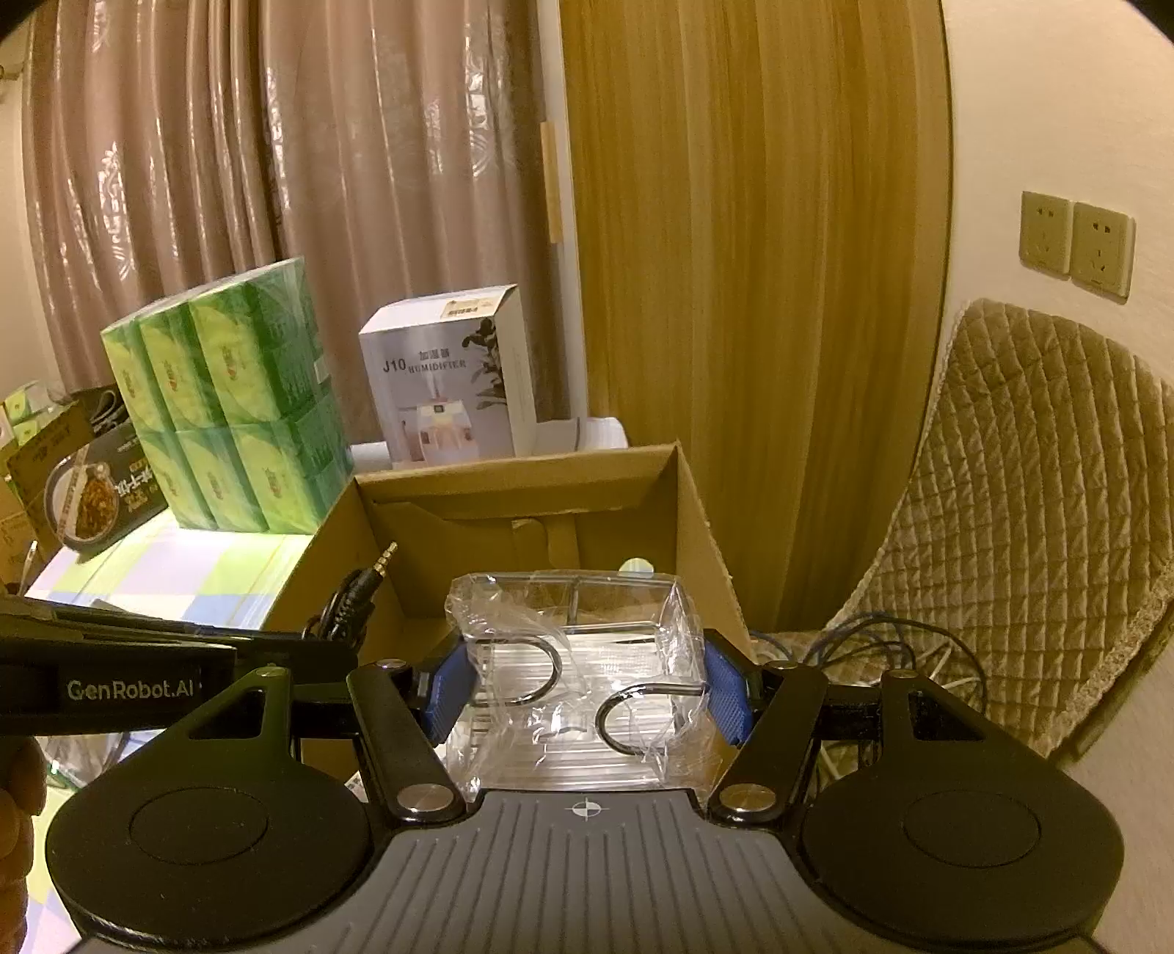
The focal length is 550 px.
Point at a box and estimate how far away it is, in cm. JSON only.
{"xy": [446, 362], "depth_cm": 47.0}
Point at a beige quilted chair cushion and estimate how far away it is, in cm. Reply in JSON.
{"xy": [1029, 538], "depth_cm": 43.1}
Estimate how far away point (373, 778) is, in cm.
6.1
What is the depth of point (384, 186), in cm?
115.1
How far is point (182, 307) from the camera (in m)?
0.37
